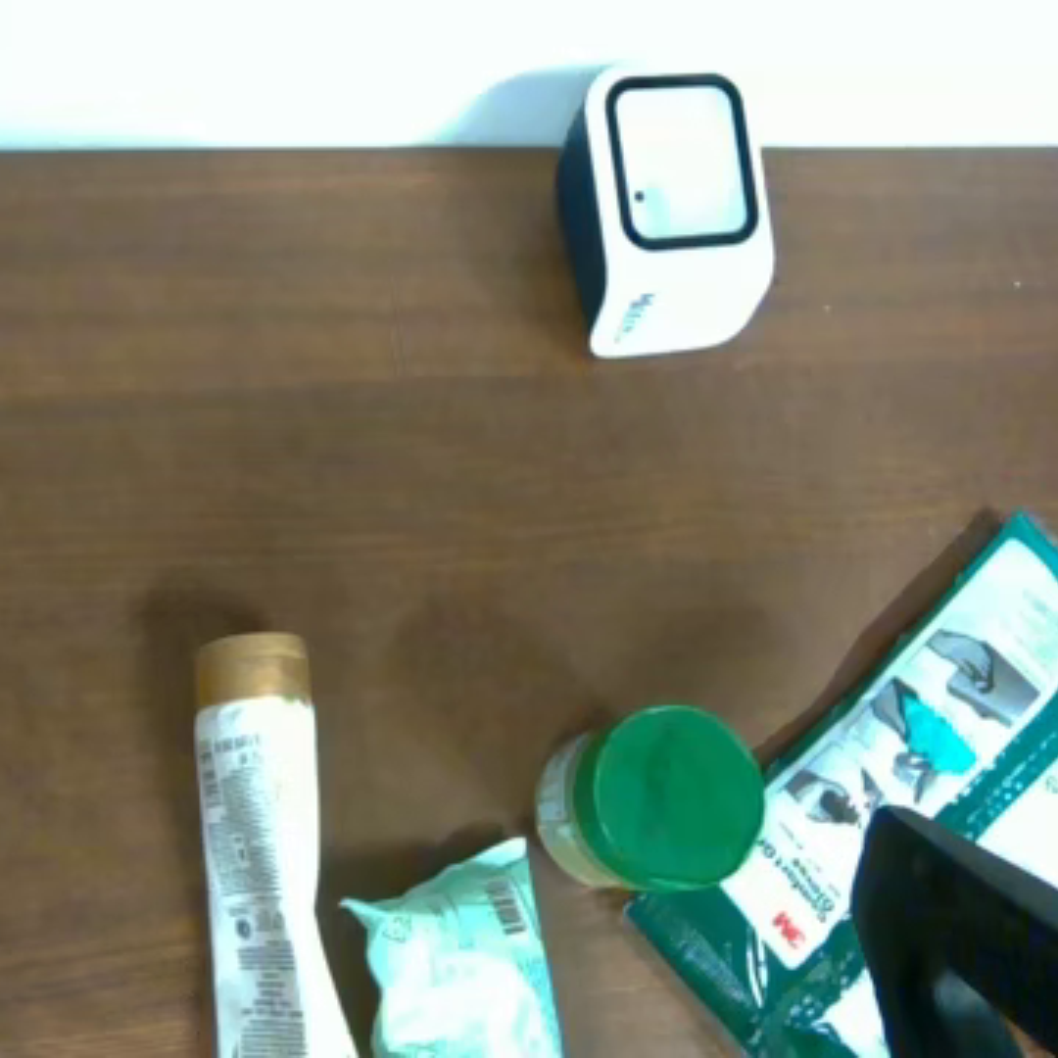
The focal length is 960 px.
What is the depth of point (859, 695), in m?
0.452
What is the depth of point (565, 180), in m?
0.511
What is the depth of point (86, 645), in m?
0.424
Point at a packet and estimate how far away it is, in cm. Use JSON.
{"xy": [456, 941], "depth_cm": 36.5}
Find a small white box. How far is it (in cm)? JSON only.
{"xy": [665, 218], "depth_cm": 46.1}
